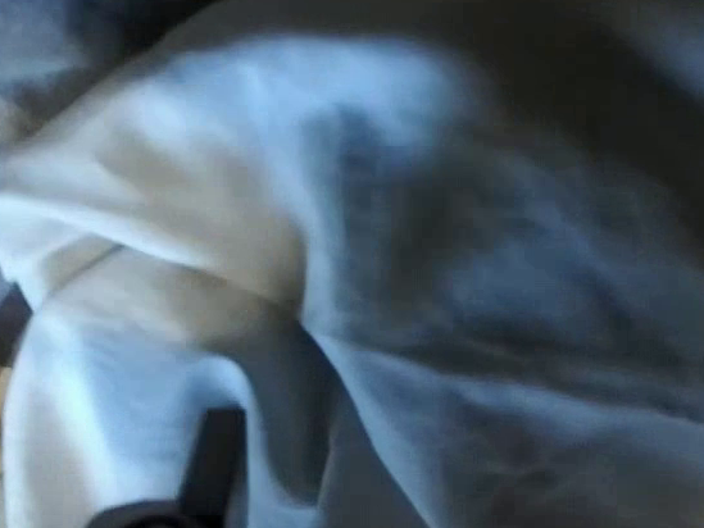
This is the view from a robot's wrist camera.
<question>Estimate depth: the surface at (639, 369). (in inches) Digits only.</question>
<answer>7.0</answer>
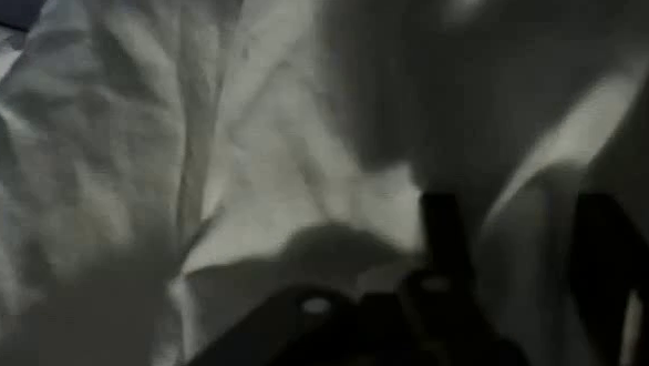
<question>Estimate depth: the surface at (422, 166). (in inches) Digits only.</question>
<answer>6.2</answer>
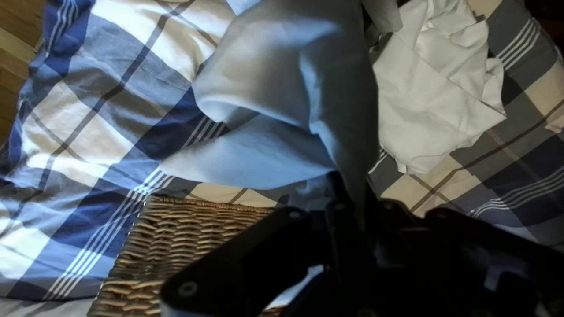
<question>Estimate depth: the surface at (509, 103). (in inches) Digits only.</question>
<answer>21.9</answer>
